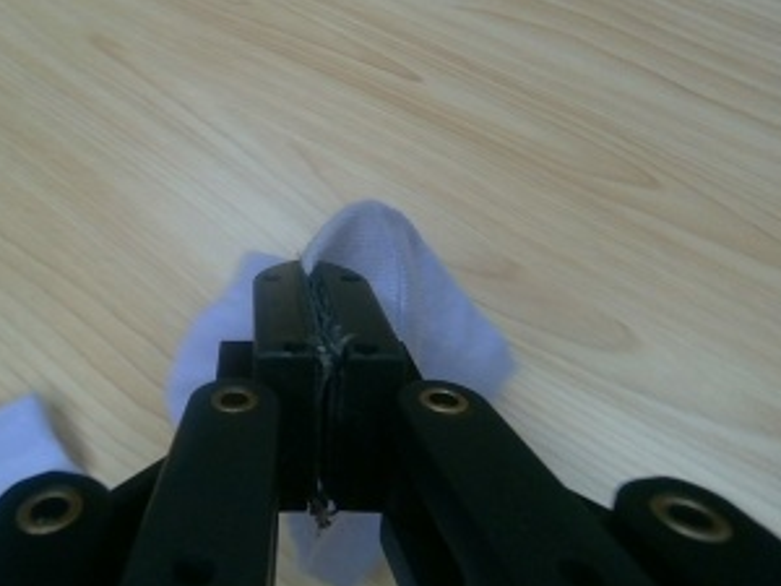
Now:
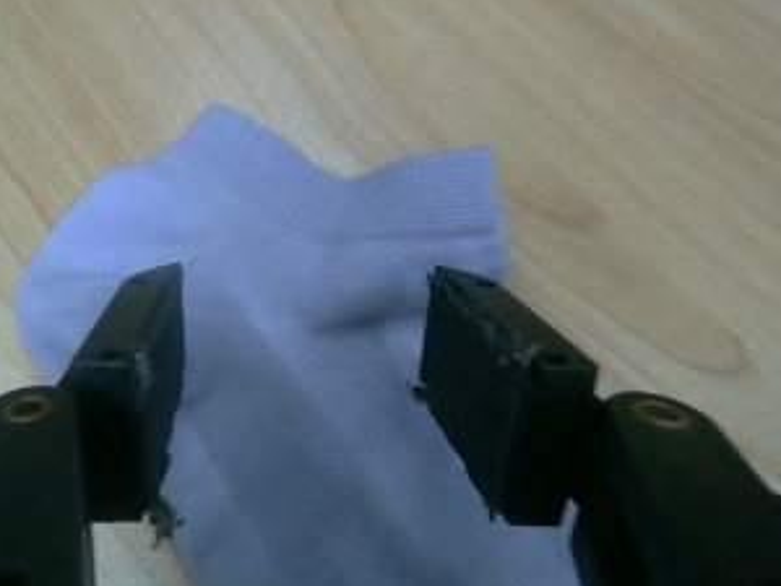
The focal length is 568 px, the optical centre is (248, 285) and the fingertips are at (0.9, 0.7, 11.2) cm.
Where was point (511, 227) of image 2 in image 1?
[464, 288]
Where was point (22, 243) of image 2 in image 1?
[156, 374]
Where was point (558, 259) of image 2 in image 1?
[498, 300]
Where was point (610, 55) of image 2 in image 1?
[499, 161]
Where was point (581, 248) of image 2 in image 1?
[511, 290]
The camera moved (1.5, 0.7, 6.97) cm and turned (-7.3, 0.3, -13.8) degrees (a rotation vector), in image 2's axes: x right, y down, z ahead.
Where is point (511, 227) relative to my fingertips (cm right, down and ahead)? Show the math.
In image 1: (464, 288)
Lens distortion: small
Without the rotation = (464, 288) rotated by (7.3, -0.3, 13.8) degrees = (463, 267)
Disparity in x = 463 - 511 = -48 px
Pixels from centre = 463 - 248 = 215 px
Depth = (focal length * move right - pixels from centre * move ahead) / disparity = (568 * 1.5 - 215 * 6.97) / (-48) = (852 - 1498.55) / (-48) = -646.55 / (-48) = 13.5 cm
Right of the camera = (x - centre x) * depth / focal length = (511 - 248) * 13.5 / 568 = 6.3 cm
Down from the camera = (y - centre y) * depth / focal length = (227 - 285) * 13.5 / 568 = -1.4 cm
Offset = (right, down, depth) - fingertips = (6.3, -1.4, 13.5) - (0.9, 0.7, 11.2) = (5.4, -2.1, 2.3) cm
Would closing now pinch that exact spot? no
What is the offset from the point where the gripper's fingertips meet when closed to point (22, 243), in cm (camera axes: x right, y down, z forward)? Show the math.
In image 1: (156, 374)
Lens distortion: small
Without the rotation = (156, 374) rotated by (7.3, -0.3, 13.8) degrees = (144, 277)
Disparity in x = 144 - 22 = 122 px
Pixels from centre = 144 - 248 = -104 px
Depth = (focal length * move right - pixels from centre * move ahead) / disparity = (568 * 1.5 - (-104) * 6.97) / 122 = (852 - (-724.88)) / 122 = 1576.88 / 122 = 12.9 cm
Right of the camera = (x - centre x) * depth / focal length = (22 - 248) * 12.9 / 568 = -5.1 cm
Down from the camera = (y - centre y) * depth / focal length = (243 - 285) * 12.9 / 568 = -1.0 cm
Offset = (right, down, depth) - fingertips = (-5.1, -1.0, 12.9) - (0.9, 0.7, 11.2) = (-6.0, -1.7, 1.7) cm
Would closing now pinch that exact spot? no
